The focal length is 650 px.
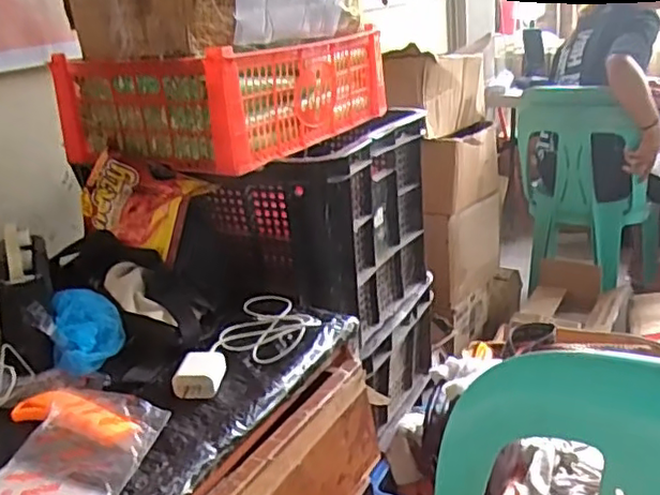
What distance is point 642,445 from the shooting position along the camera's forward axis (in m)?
0.619

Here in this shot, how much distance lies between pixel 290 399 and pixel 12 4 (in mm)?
858

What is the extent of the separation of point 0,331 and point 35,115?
1.902ft

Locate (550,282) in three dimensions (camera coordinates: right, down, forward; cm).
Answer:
(71.3, 11.3, 209.7)

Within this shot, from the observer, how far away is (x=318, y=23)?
934 millimetres

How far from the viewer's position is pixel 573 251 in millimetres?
2737

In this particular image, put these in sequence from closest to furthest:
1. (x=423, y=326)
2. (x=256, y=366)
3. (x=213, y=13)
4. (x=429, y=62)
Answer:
(x=256, y=366), (x=213, y=13), (x=423, y=326), (x=429, y=62)

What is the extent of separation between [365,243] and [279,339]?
250 millimetres

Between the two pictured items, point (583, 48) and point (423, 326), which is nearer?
point (423, 326)

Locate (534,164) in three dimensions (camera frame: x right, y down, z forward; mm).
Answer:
(686, -279, 2176)

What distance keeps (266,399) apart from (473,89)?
4.360 ft

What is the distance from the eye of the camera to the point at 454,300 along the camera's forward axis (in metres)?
1.711

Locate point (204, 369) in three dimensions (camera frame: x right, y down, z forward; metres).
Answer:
(-0.129, 0.125, 0.665)

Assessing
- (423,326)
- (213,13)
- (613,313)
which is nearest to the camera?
(213,13)

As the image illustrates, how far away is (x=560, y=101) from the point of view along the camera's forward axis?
1950 mm

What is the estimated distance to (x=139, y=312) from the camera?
73.5 cm

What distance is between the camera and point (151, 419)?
570mm

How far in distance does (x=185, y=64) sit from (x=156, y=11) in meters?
0.074

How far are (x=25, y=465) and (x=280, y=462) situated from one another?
8.74 inches

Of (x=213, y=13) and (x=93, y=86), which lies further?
(x=93, y=86)

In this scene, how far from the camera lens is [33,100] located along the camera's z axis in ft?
3.729

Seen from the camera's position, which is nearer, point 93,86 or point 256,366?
point 256,366

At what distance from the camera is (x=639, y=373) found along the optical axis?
60.6 cm
